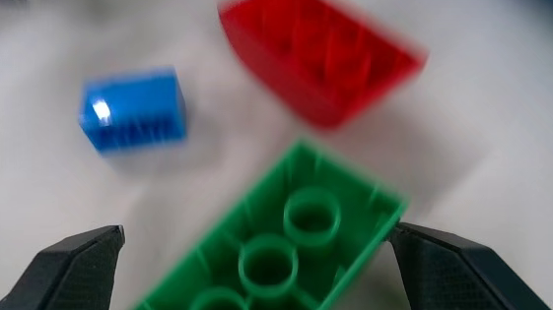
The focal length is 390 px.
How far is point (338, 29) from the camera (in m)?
0.129
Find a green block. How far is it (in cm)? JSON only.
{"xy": [242, 274], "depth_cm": 8.9}
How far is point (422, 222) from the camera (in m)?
0.111
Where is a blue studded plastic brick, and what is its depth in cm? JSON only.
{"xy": [129, 111], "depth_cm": 12.6}
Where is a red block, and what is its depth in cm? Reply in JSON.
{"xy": [313, 48], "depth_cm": 12.6}
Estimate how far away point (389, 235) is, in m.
0.101
